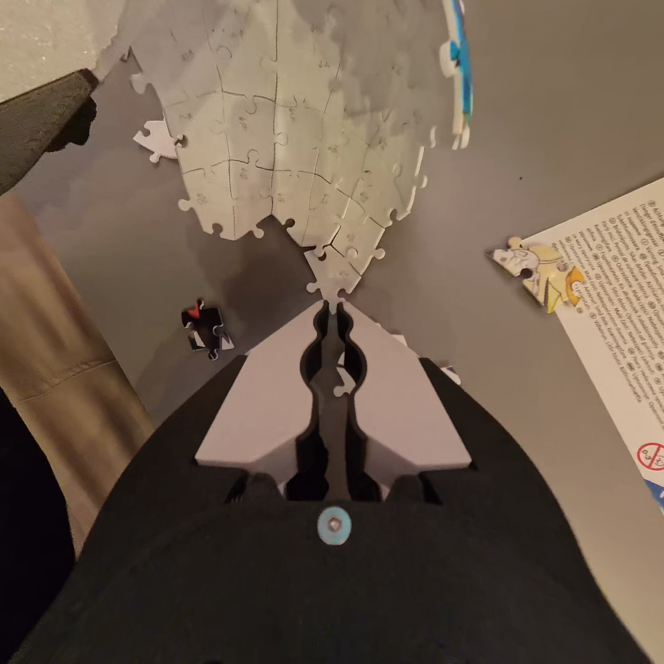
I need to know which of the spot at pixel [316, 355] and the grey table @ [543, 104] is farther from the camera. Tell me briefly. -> That's the grey table @ [543, 104].
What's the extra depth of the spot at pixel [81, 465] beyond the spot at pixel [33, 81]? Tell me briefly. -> Close to 135 millimetres.
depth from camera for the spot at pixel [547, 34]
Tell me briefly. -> Close to 141 millimetres.
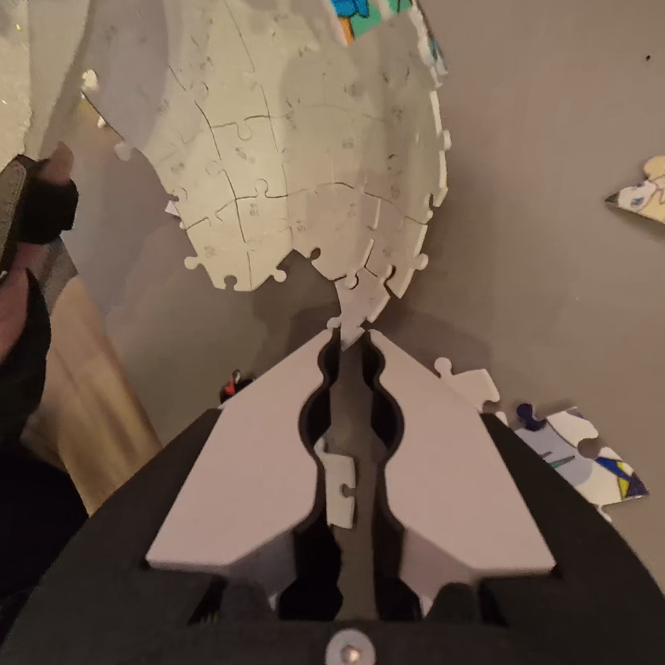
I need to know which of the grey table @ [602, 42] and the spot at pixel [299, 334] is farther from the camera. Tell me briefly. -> That's the spot at pixel [299, 334].
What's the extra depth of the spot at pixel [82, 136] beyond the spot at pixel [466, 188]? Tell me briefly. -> Close to 232 millimetres.
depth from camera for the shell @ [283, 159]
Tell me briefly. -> Close to 180 millimetres.
